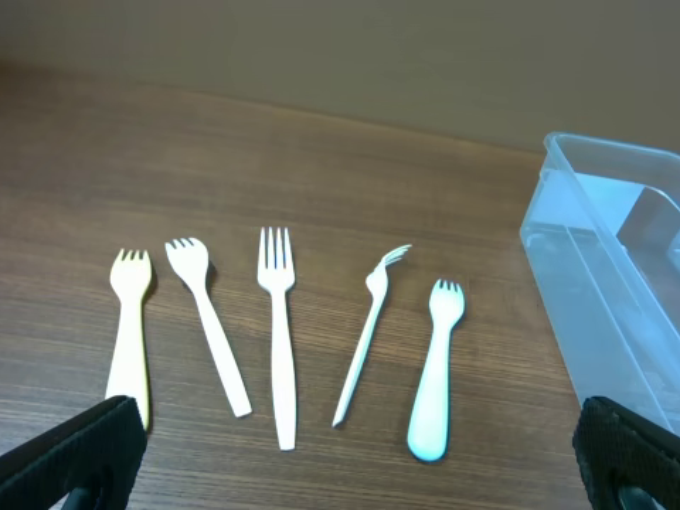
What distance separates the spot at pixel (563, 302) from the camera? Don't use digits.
thirty-three centimetres

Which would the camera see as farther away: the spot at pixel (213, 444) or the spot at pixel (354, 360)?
the spot at pixel (354, 360)

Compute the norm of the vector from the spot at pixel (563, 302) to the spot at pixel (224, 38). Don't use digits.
forty-nine centimetres

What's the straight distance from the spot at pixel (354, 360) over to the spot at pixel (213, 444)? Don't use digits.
ten centimetres

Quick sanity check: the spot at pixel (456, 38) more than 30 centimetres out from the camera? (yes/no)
yes

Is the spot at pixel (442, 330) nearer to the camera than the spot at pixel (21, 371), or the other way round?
the spot at pixel (21, 371)

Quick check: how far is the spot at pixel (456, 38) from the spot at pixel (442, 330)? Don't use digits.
thirty-seven centimetres

